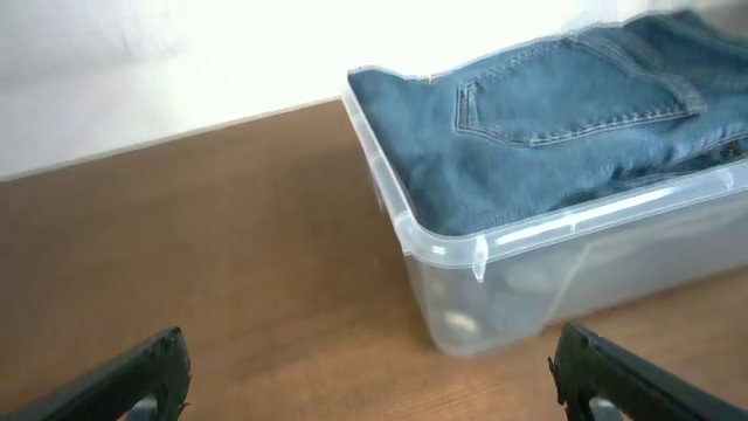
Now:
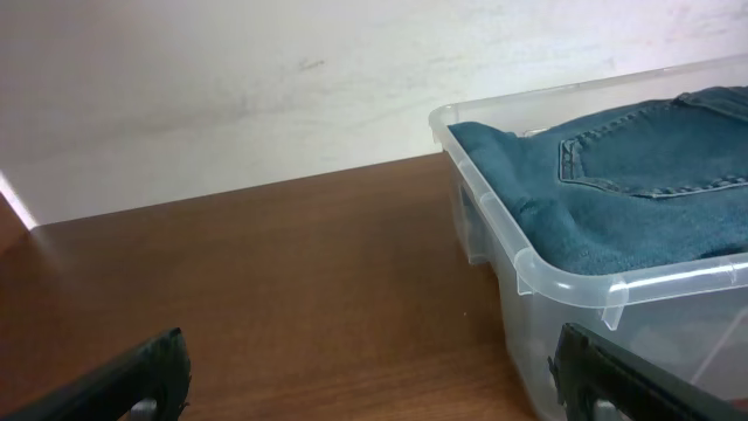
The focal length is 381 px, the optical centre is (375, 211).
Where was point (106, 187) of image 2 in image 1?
out of view
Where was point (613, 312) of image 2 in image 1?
[479, 266]
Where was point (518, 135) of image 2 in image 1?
[421, 77]
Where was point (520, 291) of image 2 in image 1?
[404, 252]
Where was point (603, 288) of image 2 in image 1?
[469, 247]
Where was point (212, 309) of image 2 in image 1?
[121, 282]
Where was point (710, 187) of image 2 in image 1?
[577, 133]
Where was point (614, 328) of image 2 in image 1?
[481, 278]
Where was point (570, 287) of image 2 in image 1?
[442, 249]
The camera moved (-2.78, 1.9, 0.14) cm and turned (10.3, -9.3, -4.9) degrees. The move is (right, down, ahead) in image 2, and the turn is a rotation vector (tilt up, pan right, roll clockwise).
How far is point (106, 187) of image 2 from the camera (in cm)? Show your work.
Same point in image 1: out of view, so can't triangulate
Estimated depth ≈ 62.6 cm
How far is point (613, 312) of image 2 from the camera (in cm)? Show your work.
Same point in image 1: (479, 266)
Lens distortion: small
Corrected for the turn = (479, 266) rotated by (-10.3, 9.3, 4.9) degrees = (547, 357)
Shift in x = 547 - 613 = -66 px
Pixels from centre = 547 - 375 = 172 px
Depth = (focal length * move right - pixels from centre * move ahead) / shift = (381 * (-2.78) - 172 * 0.14) / (-66) = (-1059.18 - 24.08) / (-66) = -1083.26 / (-66) = 16.4 cm
